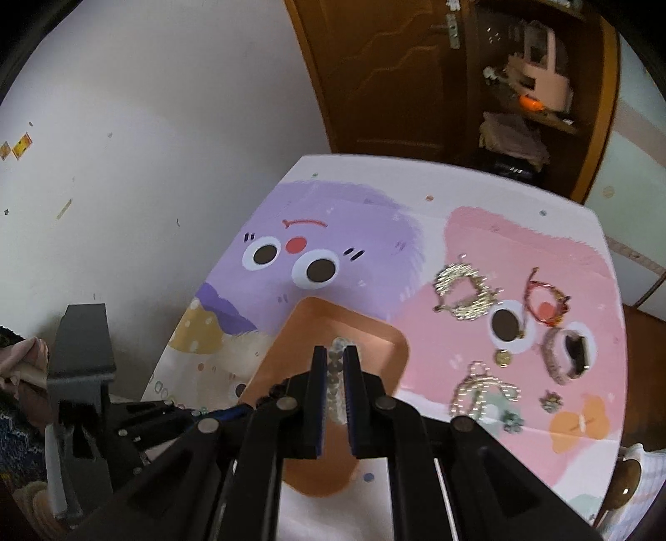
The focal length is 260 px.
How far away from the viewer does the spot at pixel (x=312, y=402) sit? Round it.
8 cm

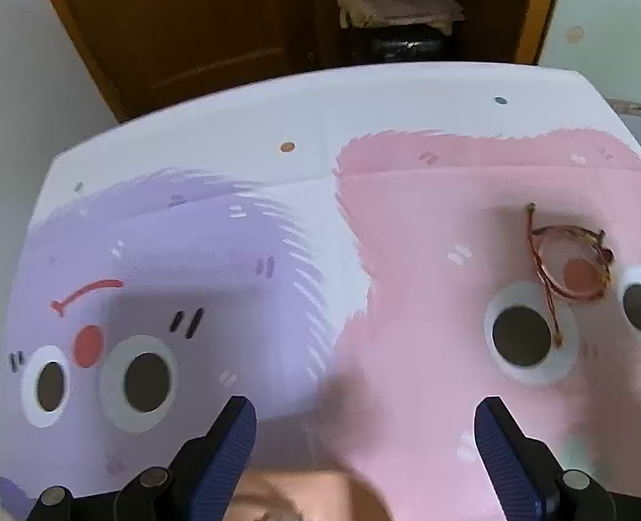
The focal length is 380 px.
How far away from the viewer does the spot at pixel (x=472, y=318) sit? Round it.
22 cm

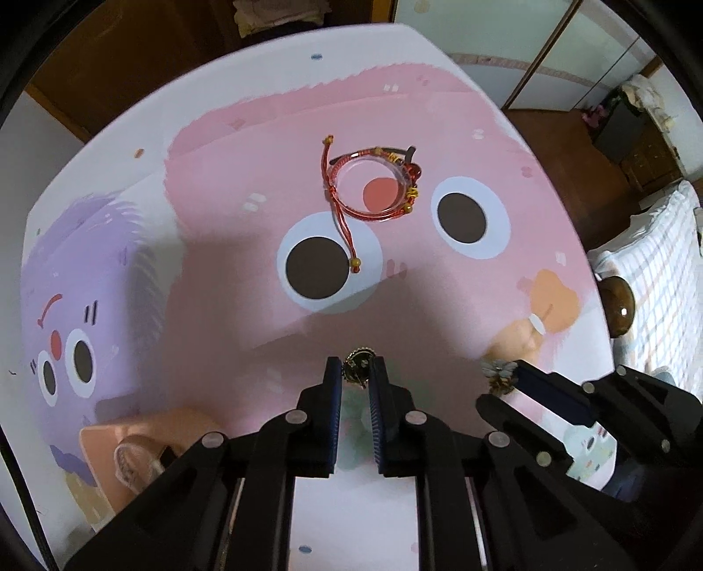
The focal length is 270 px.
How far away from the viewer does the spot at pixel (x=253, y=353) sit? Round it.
17 cm

